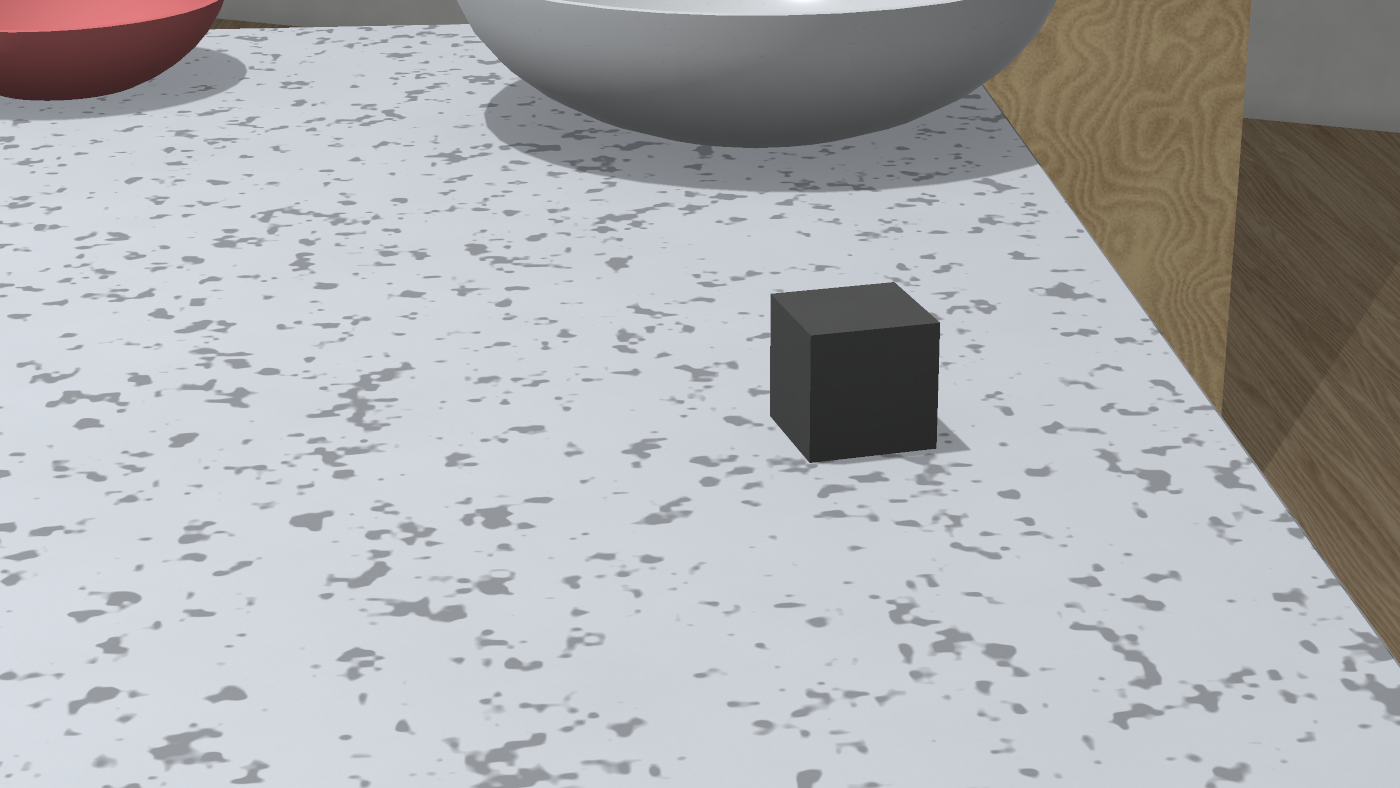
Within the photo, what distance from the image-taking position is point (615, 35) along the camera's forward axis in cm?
68.8

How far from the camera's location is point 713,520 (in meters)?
0.485

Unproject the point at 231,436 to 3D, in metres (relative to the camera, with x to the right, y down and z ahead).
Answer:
(-0.099, 0.009, 0.528)

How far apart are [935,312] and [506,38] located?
0.602 feet

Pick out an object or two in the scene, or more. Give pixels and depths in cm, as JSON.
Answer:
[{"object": "bowl", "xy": [756, 61], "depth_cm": 68.3}]

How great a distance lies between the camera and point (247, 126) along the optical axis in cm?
77.1

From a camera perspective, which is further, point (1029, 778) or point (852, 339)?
point (852, 339)

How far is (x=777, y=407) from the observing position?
53.1 centimetres

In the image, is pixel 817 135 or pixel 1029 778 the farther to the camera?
pixel 817 135

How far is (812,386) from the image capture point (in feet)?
1.661

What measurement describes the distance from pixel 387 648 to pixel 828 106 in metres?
0.308

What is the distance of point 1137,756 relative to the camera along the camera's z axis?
397 mm

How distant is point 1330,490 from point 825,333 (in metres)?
2.301

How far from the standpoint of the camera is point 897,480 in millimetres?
503

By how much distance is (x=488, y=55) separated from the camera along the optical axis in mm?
860

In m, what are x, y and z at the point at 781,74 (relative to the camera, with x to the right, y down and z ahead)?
(0.022, -0.088, 0.686)

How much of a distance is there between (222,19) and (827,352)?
183.10 inches

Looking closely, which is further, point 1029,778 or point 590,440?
point 590,440
